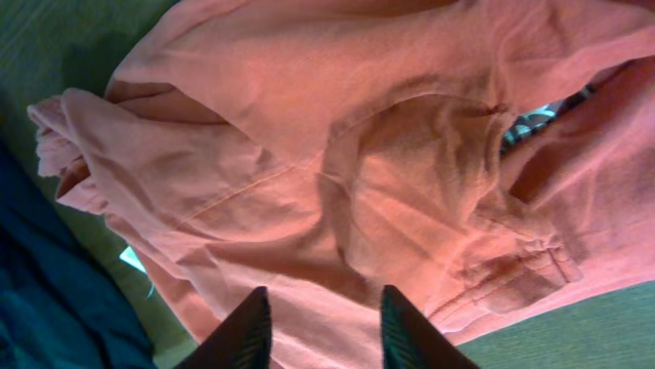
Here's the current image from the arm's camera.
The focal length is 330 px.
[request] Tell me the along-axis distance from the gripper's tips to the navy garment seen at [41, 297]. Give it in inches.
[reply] Approx. 3.8 inches
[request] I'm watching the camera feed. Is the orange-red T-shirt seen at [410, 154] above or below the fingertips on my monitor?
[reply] Above
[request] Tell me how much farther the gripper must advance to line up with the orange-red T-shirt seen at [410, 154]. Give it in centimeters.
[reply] Approx. 6.6 centimeters
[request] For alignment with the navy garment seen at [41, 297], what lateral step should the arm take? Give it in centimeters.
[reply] Left: 19.6 centimeters
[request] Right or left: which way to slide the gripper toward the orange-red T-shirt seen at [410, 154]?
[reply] Right
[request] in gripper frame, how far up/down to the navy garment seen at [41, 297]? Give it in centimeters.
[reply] Down: 9.7 centimeters
